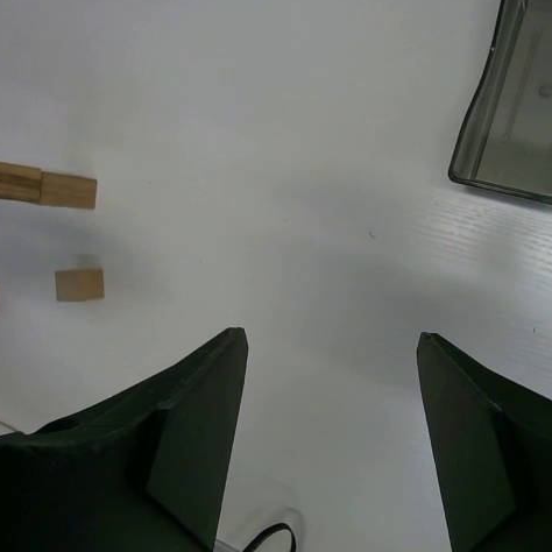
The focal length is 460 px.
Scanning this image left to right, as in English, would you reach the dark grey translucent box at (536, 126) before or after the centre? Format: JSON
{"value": "after"}
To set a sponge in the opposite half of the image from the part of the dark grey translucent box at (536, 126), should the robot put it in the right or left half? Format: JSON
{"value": "left"}
